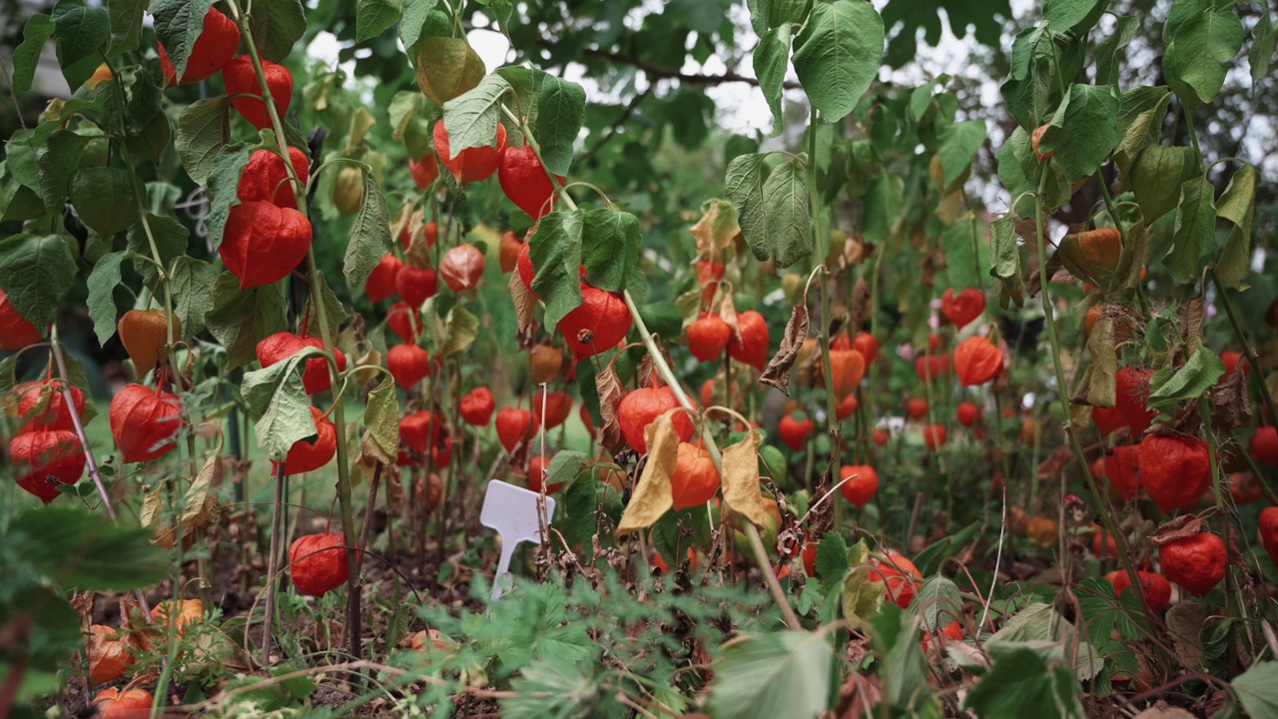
[request] Distance from camera: which is greater, the green leaf @ <88, 549> or the blank plastic tag @ <512, 522>?
[reply] Probably the blank plastic tag.
[request] Distance from camera: which is greater, the surface at <1159, 466> or the dried brown leaf @ <653, 477>?
[reply] Probably the surface at <1159, 466>.
[request] Distance from camera: which is greater, the surface at <234, 184> or the surface at <2, 185>?
[reply] Probably the surface at <2, 185>.
[request] How far into the scene is the surface at <817, 69>, counting from the camera?
[reply] 664 millimetres, roughly.
